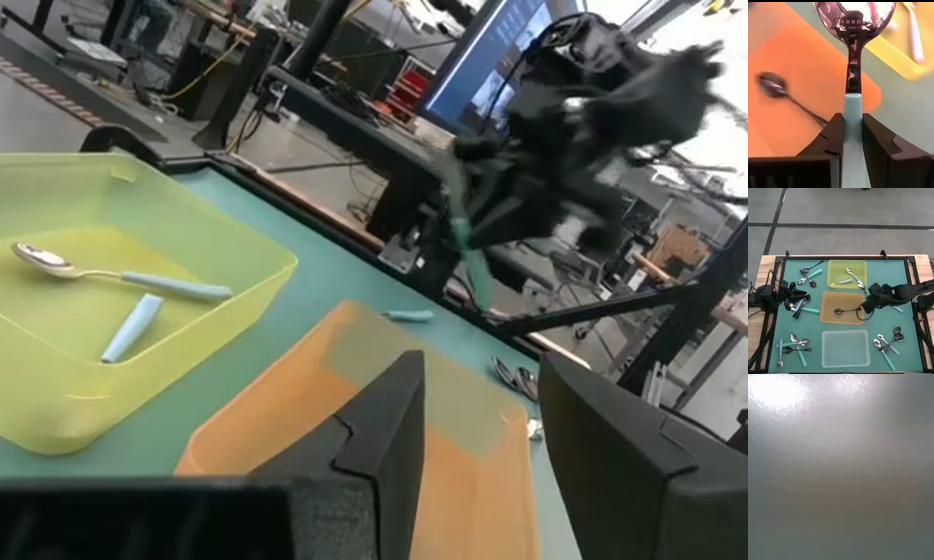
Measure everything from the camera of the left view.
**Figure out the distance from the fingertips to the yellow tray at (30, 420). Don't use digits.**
twenty-six centimetres

